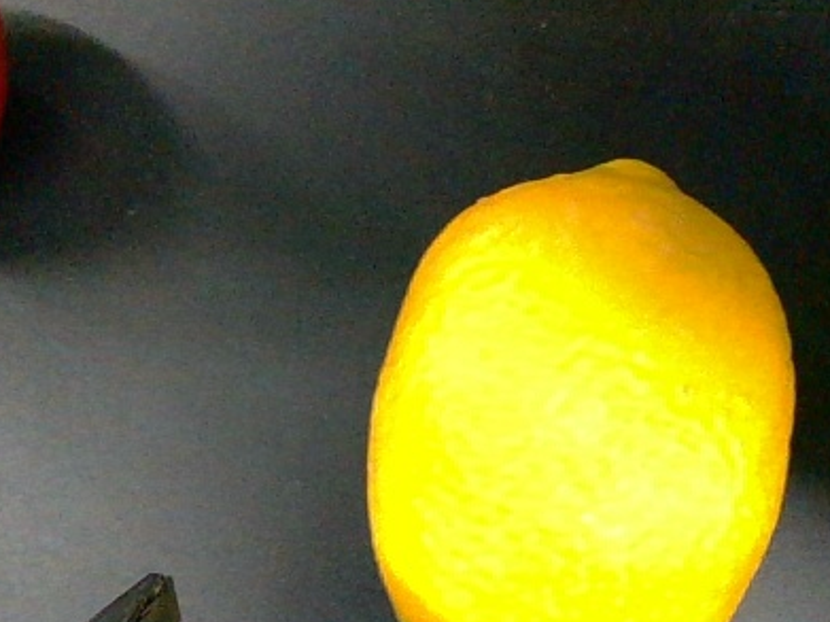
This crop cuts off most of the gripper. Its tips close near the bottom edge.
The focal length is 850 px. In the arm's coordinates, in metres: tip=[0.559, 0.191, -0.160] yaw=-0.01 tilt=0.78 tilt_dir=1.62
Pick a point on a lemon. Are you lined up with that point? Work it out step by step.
Lemon: pixel (584, 453)
Where the gripper would land if lowered straight down: (510, 610)
Gap right in the picture ≈ 0.008 m
Gap up in the picture ≈ 0.019 m
Picture right, in the arm's axes = (cos(yaw), sin(yaw)) = (cos(-0.01), sin(-0.01)) = (1.000, -0.010)
Picture up, in the arm's axes = (-sin(yaw), cos(yaw)) = (0.010, 1.000)
Move = gap right × picture right + gap up × picture up = 0.008 × (1.000, -0.010) + 0.019 × (0.010, 1.000) = (0.008, 0.019) m
Target = tip + move = (0.559, 0.191) + (0.008, 0.019) = (0.567, 0.210) m
Length of the move = √(0.008² + 0.019²) = 0.021 m
Lined up (within 0.02 m)? 0.021 ≥ 0.02, so no
